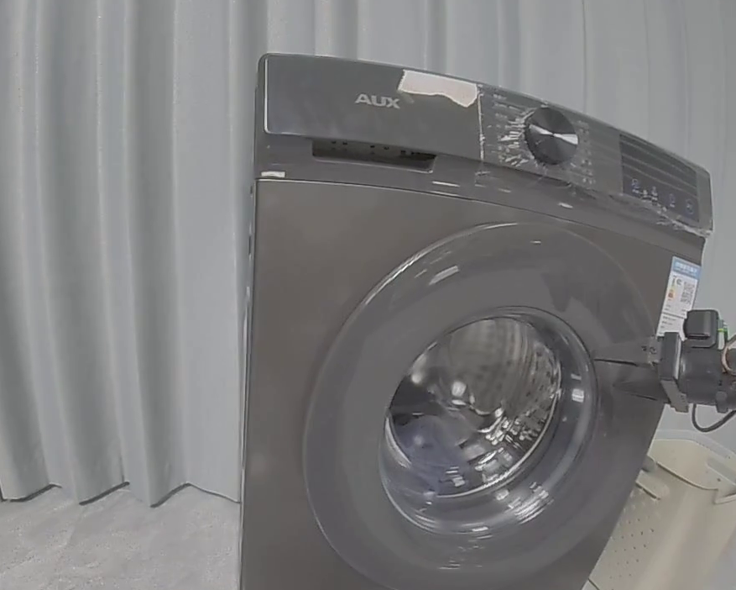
In this image, the depth of point (532, 493) is roughly 0.584 m.
The distance separating point (558, 323) and point (240, 113) is roughly 0.694 m.
The distance from the camera to point (240, 113) is 0.864 m.
Of point (49, 546) and point (510, 172), the one farther from the camera is point (49, 546).
The z-distance from the camera to point (515, 278) is 0.509 m.
Of point (162, 334) and point (558, 323), the lower depth value goes to point (558, 323).
